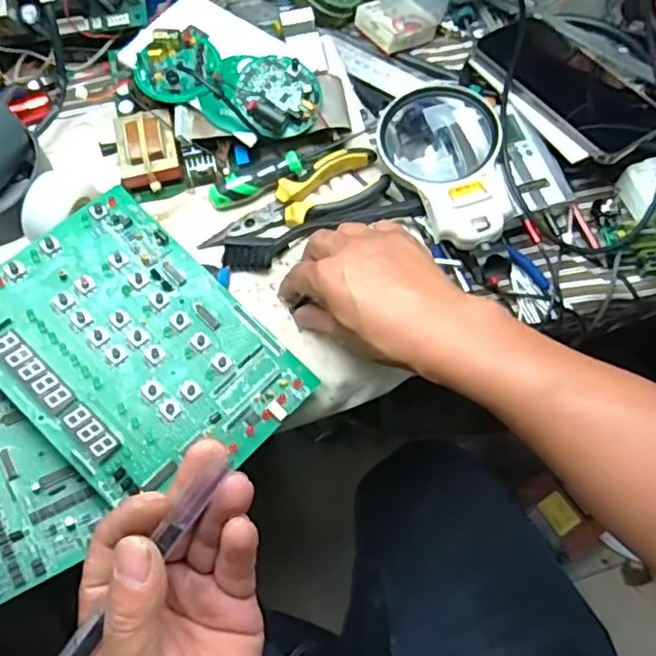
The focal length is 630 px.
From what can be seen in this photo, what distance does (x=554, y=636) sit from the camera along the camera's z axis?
0.554 meters

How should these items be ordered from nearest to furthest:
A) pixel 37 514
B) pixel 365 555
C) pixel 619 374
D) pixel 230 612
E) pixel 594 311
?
pixel 230 612
pixel 619 374
pixel 37 514
pixel 594 311
pixel 365 555

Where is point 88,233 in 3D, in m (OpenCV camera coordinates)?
(-0.176, -0.069, 0.453)

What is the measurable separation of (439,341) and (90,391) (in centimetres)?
23.1

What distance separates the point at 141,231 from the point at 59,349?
0.348 feet

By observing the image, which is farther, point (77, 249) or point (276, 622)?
point (276, 622)

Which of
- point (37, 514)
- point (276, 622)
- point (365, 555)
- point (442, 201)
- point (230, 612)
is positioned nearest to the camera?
point (230, 612)

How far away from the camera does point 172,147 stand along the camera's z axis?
1.655 feet

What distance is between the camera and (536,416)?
0.358 meters

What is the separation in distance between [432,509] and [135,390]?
355 millimetres

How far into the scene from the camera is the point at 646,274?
0.518m

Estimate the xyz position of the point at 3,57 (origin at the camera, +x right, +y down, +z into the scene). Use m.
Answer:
(-0.298, -0.248, 0.561)

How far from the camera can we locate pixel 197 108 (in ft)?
1.662

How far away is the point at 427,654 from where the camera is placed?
571mm

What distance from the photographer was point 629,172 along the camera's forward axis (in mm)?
533

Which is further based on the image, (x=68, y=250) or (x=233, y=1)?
(x=233, y=1)

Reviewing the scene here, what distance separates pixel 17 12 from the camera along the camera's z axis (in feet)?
1.700

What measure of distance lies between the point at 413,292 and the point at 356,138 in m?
0.209

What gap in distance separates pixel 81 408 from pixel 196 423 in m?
0.076

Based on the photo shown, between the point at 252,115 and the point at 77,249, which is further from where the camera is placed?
the point at 252,115

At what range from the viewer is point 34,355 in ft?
1.344

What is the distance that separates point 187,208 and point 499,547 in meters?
0.423

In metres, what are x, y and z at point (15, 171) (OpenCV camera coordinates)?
(-0.251, -0.125, 0.493)
